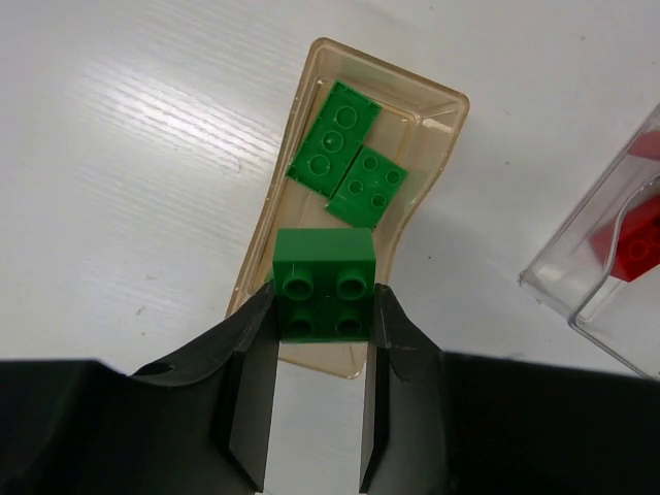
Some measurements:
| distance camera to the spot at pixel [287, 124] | 24.5 centimeters |
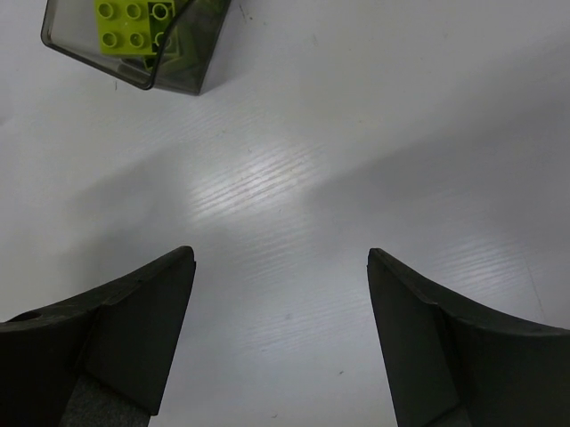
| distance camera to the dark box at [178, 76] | 22.6 centimeters |
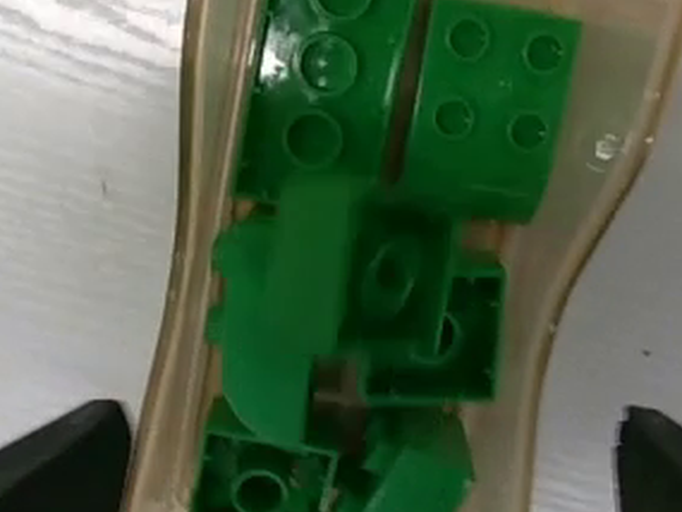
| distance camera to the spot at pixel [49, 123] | 22.1 centimeters |
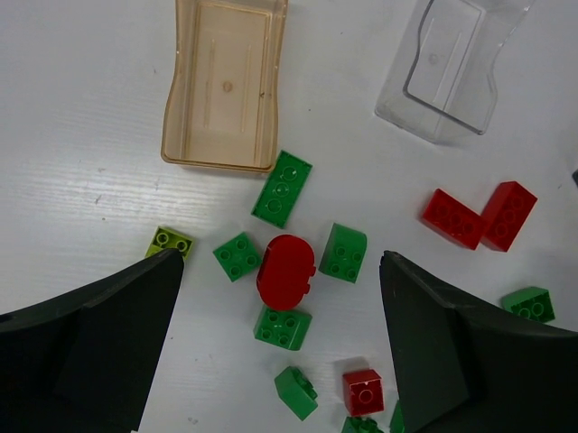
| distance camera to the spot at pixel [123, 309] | 10.1 centimeters |
